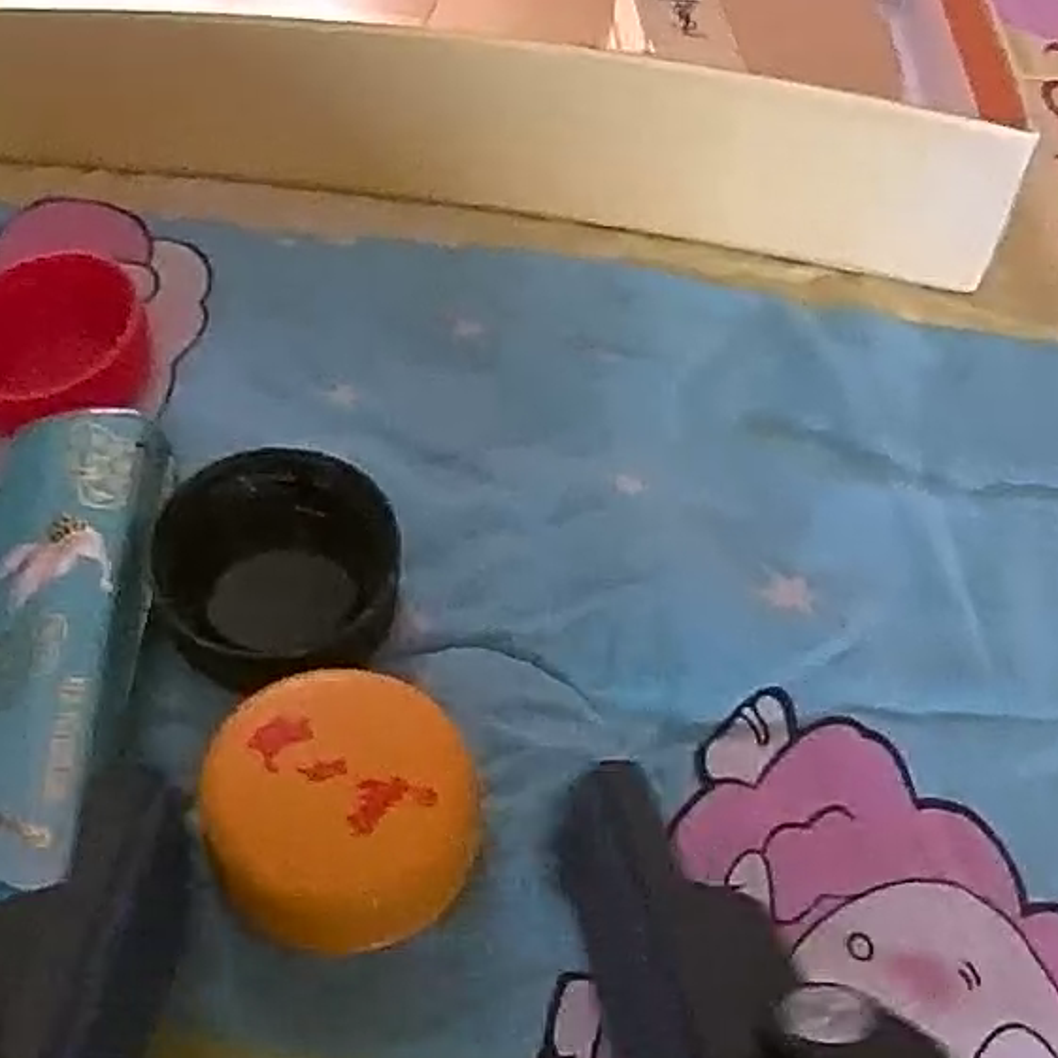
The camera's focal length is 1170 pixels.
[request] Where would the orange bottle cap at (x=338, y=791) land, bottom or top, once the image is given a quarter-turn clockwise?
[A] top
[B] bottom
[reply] A
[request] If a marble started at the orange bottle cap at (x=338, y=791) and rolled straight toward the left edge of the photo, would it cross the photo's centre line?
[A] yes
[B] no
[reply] B
